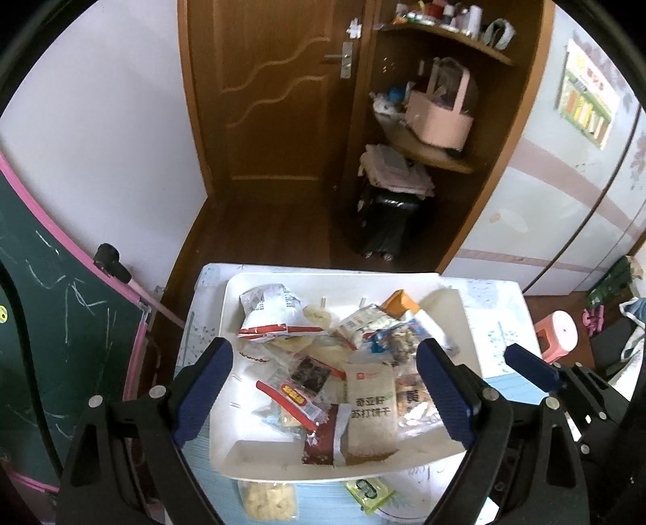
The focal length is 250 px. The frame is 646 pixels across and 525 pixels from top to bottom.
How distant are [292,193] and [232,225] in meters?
0.40

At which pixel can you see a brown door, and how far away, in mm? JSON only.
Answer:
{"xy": [275, 101], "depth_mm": 963}

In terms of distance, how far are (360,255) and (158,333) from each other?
3.512 ft

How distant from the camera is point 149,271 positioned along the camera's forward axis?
87.0 centimetres

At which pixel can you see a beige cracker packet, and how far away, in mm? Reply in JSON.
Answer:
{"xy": [369, 408], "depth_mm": 247}

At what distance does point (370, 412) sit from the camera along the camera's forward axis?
24.5 cm

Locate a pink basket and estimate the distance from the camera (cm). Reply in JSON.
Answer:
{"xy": [440, 117], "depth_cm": 59.3}

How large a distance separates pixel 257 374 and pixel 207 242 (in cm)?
115.1

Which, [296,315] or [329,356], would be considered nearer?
[296,315]

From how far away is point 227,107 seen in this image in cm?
96.6

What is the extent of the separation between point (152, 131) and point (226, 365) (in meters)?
1.08

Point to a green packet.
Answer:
[368,489]

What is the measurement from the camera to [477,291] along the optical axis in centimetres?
40.7

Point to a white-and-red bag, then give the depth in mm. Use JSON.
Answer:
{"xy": [275, 311], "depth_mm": 248}

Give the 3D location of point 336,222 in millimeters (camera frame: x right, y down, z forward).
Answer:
(93, -299, 1427)

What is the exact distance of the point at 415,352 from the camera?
0.903 feet

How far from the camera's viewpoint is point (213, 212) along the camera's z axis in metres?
1.41

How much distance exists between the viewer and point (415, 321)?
31.7 centimetres

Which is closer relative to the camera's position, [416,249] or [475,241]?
[475,241]

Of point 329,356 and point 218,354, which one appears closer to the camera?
point 218,354

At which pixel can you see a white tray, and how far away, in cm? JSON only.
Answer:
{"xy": [335, 278], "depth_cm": 31.1}

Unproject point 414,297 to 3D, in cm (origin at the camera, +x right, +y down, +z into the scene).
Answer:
(14.0, 3.6, 35.5)

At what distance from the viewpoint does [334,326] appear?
0.35m
